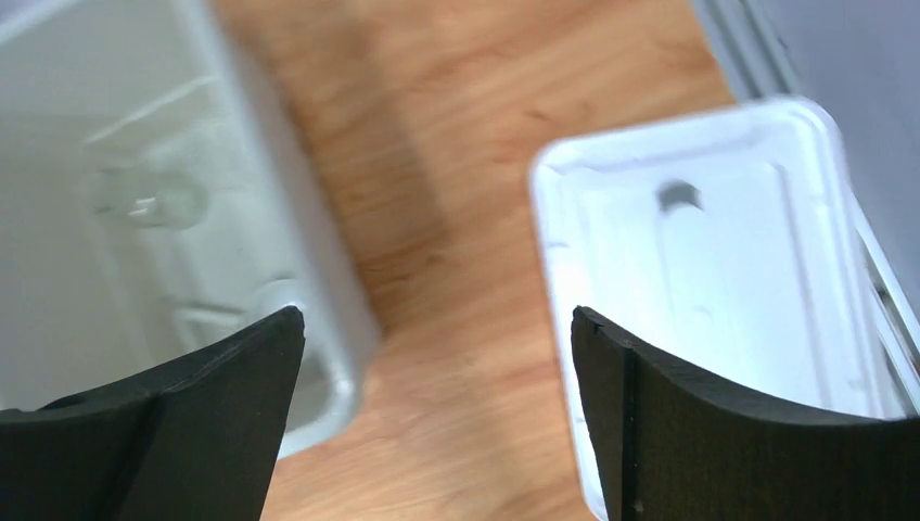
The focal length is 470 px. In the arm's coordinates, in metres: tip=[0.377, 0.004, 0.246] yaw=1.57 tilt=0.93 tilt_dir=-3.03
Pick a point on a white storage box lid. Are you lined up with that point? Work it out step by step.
White storage box lid: at (701, 241)
Spot straight below the gripper: (490, 299)
Offset right in the image ≈ 0.159 m
Offset up in the image ≈ 0.045 m
Image right, in the arm's axes = (cos(yaw), sin(yaw)) = (cos(1.57), sin(1.57)) = (0.001, 1.000)
Image up, in the arm's axes = (-sin(yaw), cos(yaw)) = (-1.000, 0.001)
Move = offset right · image right + offset up · image up = 0.159 · (0.001, 1.000) + 0.045 · (-1.000, 0.001) = (-0.045, 0.159) m
Goal = tip + move = (0.377, 0.004) + (-0.045, 0.159) = (0.332, 0.163) m
Length of the move = √((-0.045)² + 0.159²) = 0.165 m
Lined up (within 0.02 m)? 0.165 ≥ 0.02, so no
